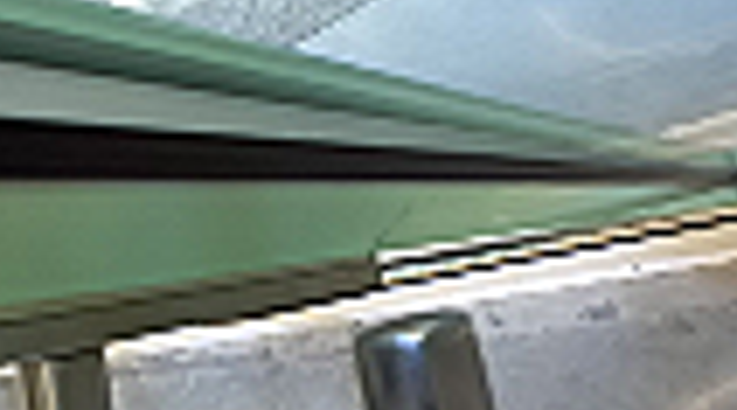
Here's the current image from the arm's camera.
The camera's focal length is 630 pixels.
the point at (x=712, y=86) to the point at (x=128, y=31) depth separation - 0.851 metres
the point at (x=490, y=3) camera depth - 1.224 metres
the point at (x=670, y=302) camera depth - 1.059 metres
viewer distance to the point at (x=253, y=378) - 1.687 metres
